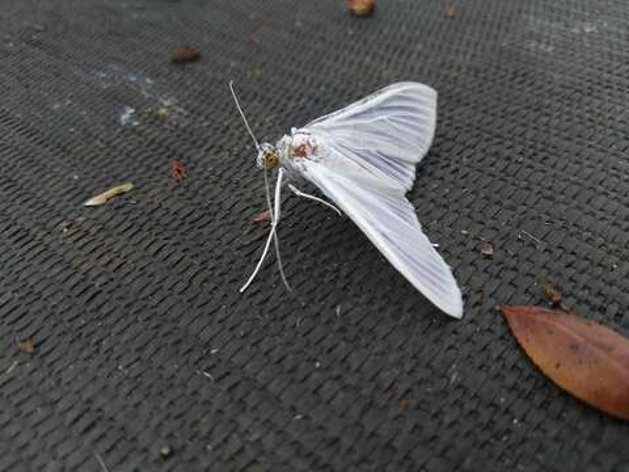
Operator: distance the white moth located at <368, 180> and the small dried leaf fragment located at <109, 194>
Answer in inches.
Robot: 1.1 inches
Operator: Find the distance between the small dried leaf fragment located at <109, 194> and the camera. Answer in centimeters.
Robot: 9.8 centimeters
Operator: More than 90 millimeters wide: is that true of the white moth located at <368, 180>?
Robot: no
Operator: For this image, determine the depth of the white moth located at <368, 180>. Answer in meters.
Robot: 0.094 meters
